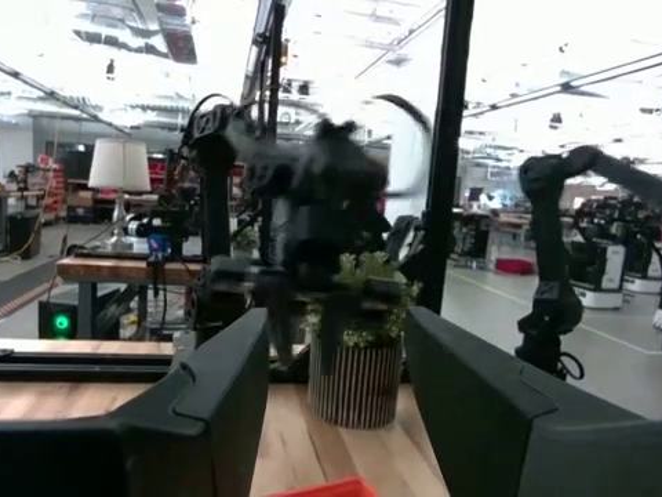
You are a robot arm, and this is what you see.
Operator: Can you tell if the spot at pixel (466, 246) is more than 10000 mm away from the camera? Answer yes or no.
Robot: no
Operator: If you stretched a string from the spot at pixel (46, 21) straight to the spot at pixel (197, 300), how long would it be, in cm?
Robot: around 511.9 cm
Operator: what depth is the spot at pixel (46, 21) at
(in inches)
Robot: around 171.1 in
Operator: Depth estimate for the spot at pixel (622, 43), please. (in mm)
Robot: around 4264 mm
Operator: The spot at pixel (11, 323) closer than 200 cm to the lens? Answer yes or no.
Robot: no
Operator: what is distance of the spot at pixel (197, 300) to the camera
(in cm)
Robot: around 71.0 cm
